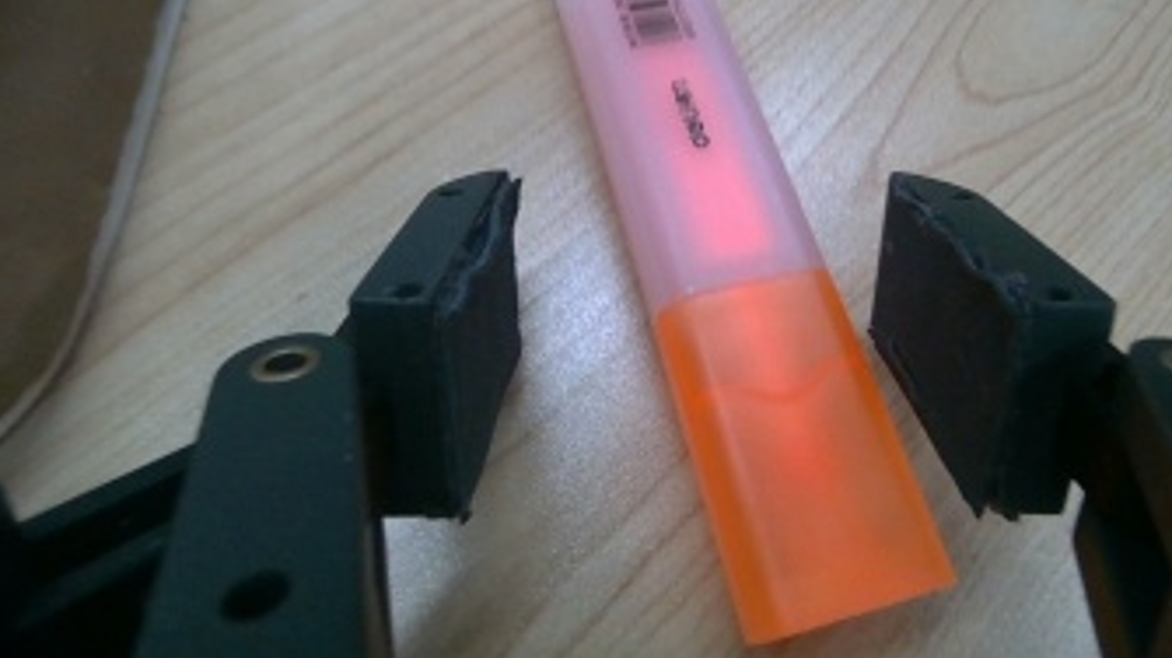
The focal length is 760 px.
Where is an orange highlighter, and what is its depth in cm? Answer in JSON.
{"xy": [725, 278], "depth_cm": 9.8}
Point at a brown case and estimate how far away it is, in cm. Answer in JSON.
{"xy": [15, 85], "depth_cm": 10.0}
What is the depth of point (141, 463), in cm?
9.9
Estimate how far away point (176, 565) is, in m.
0.050
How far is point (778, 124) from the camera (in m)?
0.131
